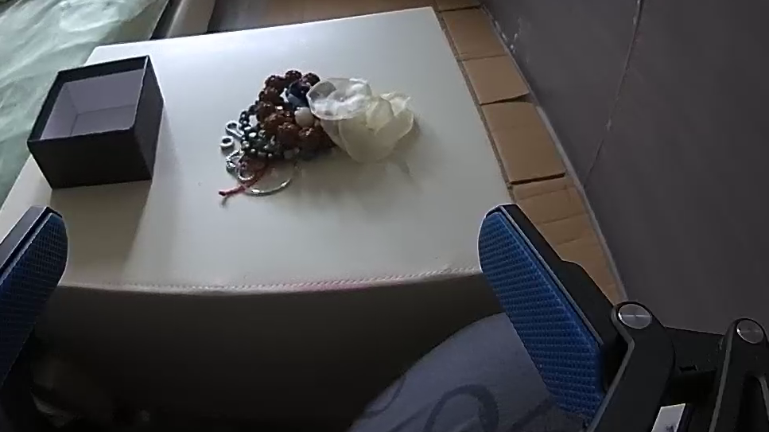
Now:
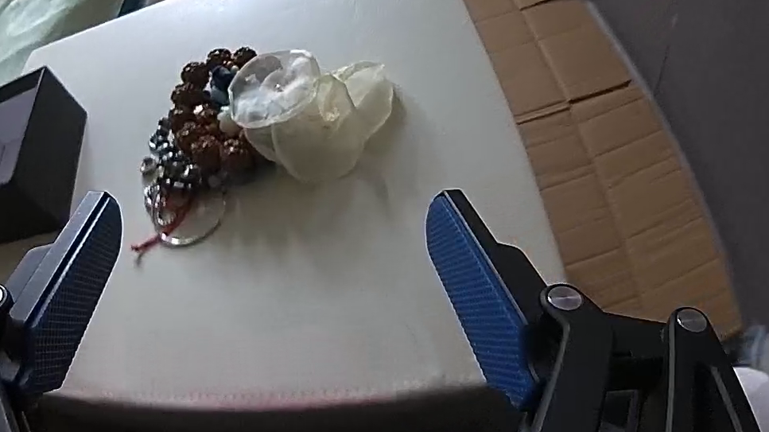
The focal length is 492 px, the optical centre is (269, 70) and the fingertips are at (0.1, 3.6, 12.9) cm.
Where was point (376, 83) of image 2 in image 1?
[403, 109]
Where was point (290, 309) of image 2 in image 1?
[348, 231]
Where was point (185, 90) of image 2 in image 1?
[271, 92]
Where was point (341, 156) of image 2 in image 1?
[379, 149]
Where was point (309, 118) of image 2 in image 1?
[360, 121]
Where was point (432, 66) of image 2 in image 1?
[438, 108]
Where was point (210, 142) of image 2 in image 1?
[292, 127]
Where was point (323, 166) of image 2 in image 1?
[367, 153]
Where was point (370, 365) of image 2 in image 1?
[404, 263]
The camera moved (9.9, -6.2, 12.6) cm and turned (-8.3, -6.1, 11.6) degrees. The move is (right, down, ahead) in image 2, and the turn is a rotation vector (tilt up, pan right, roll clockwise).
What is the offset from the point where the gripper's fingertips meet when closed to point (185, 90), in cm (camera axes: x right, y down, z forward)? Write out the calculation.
Same point in image 1: (271, 92)
Lens distortion: small
Without the rotation = (271, 92) rotated by (8.3, 6.1, -11.6) degrees = (321, 15)
Parallax in x = 321 − 185 = 136 px
Pixels from centre = 321 − 269 = 52 px
Depth = (focal length × move right − pixels from centre × move ahead) ÷ parallax = (492 × 9.9 − 52 × 12.6) ÷ 136 = (4870.8 − 655.2) ÷ 136 = 4215.6 ÷ 136 = 31.0 cm
Right of the camera = (x − centre x) × depth ÷ focal length = (185 − 269) × 31.0 ÷ 492 = -5.3 cm
Down from the camera = (y − centre y) × depth ÷ focal length = (90 − 70) × 31.0 ÷ 492 = 1.3 cm
From the fingertips = (right, down, depth) − fingertips = (-5.3, 1.3, 31.0) − (0.1, 3.6, 12.9) = (-5.4, -2.3, 18.1) cm
Between the fingers? no
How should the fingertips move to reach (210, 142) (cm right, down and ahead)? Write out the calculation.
Same point in image 1: (292, 127)
Lens distortion: small
Without the rotation = (292, 127) rotated by (8.3, 6.1, -11.6) degrees = (348, 45)
Parallax in x = 348 − 210 = 138 px
Pixels from centre = 348 − 269 = 79 px
Depth = (focal length × move right − pixels from centre × move ahead) ÷ parallax = (492 × 9.9 − 79 × 12.6) ÷ 138 = (4870.8 − 995.4) ÷ 138 = 3875.4 ÷ 138 = 28.1 cm
Right of the camera = (x − centre x) × depth ÷ focal length = (210 − 269) × 28.1 ÷ 492 = -3.4 cm
Down from the camera = (y − centre y) × depth ÷ focal length = (142 − 70) × 28.1 ÷ 492 = 4.1 cm
From the fingertips = (right, down, depth) − fingertips = (-3.4, 4.1, 28.1) − (0.1, 3.6, 12.9) = (-3.5, 0.5, 15.2) cm
Between the fingers? no
